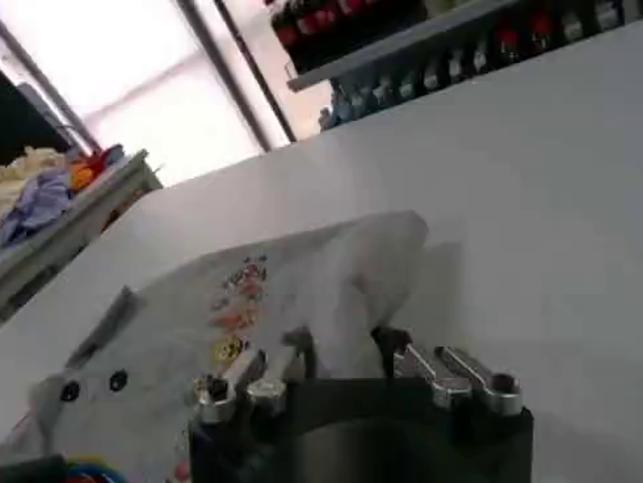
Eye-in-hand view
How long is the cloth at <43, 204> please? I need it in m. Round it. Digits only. 0.19
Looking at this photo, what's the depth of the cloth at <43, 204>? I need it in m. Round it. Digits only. 1.05
